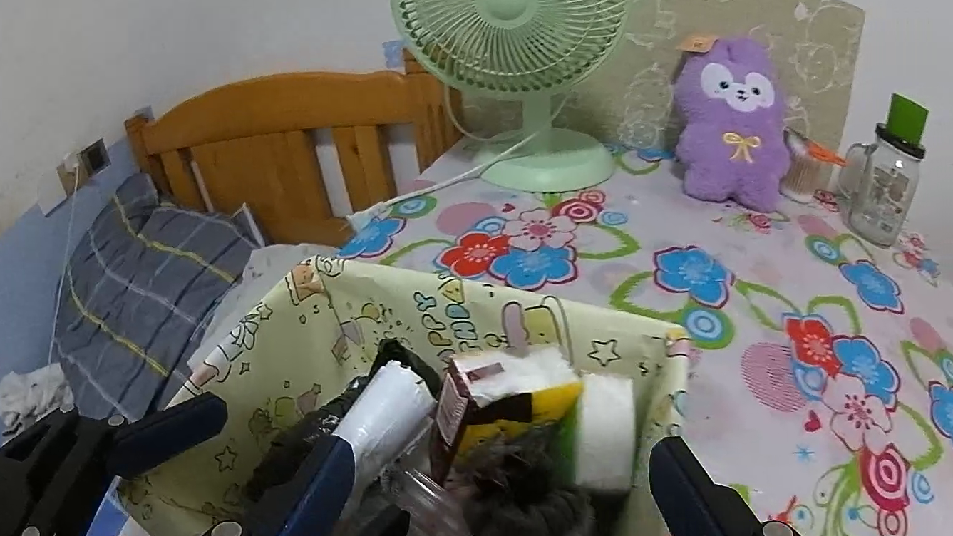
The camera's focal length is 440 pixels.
### Printed on a clear overhead transparency and flipped over, which side of the yellow-green sponge would the white roll show up on, left or right?
Right

### Would pushing the white roll away from the yellow-green sponge send it rightward in this image?
No

### Compared with the white roll, does the green desk fan have more room between it and the photo's top edge?
No

### Sliding the purple plush toy straight sideways out of the frame, which way is the shorter trip, left or right?
Right

### Does the purple plush toy come after or before the image centre in a left-to-right scan?
After

